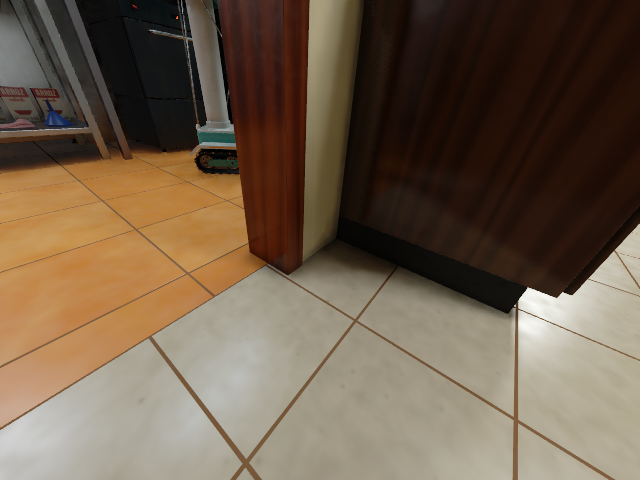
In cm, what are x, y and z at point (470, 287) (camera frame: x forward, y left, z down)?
(58.9, -38.9, 12.3)

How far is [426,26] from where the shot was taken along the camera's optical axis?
440 millimetres

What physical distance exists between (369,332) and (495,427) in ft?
0.776

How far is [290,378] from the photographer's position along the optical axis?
1.323 feet

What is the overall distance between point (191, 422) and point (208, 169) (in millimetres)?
1263

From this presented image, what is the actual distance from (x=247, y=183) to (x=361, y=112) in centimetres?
34.0

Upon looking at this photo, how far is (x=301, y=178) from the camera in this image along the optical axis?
51.9cm

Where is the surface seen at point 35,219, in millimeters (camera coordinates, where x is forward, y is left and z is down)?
(787, 982, -71)

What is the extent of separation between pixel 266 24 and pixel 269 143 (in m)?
0.181

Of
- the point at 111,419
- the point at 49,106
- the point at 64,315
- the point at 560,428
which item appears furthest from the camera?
the point at 49,106

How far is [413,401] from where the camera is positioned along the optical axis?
0.385 m

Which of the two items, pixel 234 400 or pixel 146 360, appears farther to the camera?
pixel 146 360

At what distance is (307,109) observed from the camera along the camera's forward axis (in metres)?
0.471

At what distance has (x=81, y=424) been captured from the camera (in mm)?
332

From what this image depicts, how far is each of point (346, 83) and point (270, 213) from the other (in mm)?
358

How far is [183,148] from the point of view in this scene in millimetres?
1777

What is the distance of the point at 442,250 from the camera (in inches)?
23.39

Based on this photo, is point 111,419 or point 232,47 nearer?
point 111,419

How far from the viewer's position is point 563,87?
370 millimetres

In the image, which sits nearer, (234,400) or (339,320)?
(234,400)

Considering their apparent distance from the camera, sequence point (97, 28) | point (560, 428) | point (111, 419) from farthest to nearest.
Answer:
point (97, 28)
point (560, 428)
point (111, 419)

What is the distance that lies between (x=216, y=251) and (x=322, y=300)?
37.0 centimetres

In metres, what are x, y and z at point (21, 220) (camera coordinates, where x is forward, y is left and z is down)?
(0.776, 1.016, -0.066)
